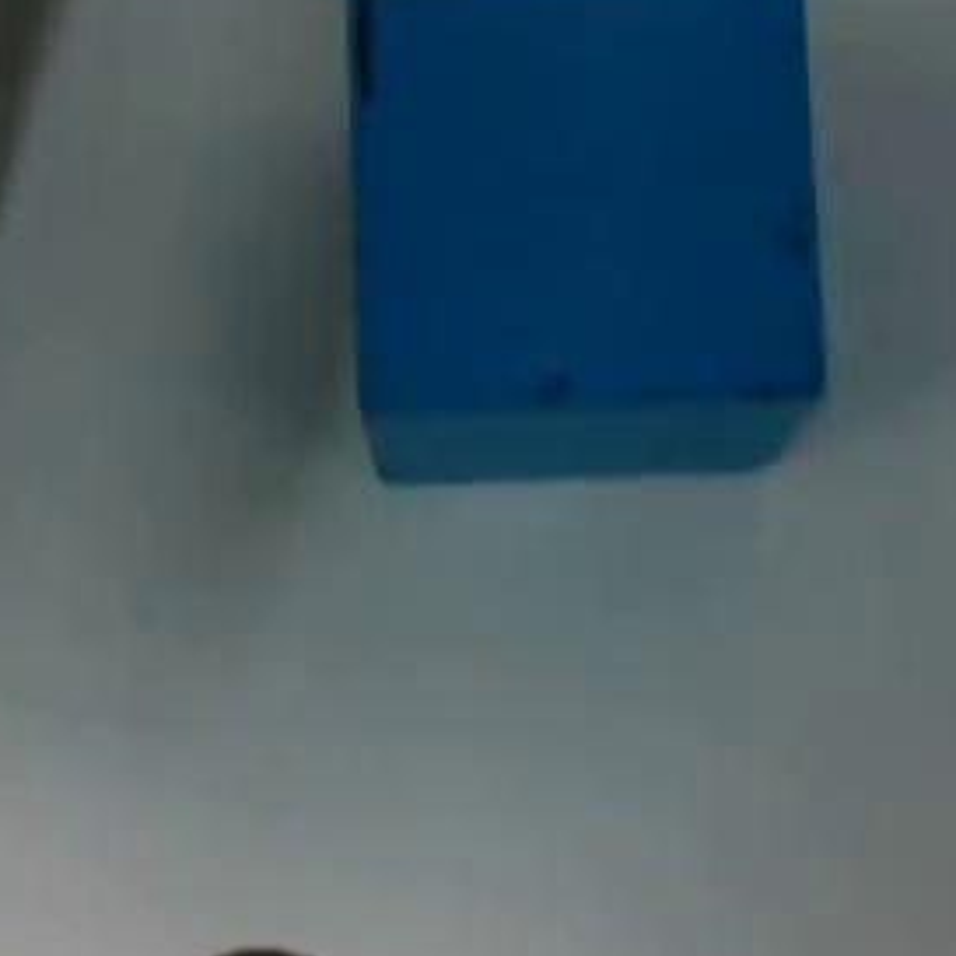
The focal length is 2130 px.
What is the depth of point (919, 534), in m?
0.271
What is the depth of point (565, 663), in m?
0.269
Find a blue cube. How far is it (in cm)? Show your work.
Pixel: (583, 134)
Edges: (355, 228), (814, 208)
Size in the image = sqrt((814 - 355)^2 + (228 - 208)^2) = 459 px
Actual size ≈ 4.9 cm
Distance = focal length * actual size / size in the image = 2130 * 4.9 / 459 = 22.7 cm
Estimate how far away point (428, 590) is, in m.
0.271
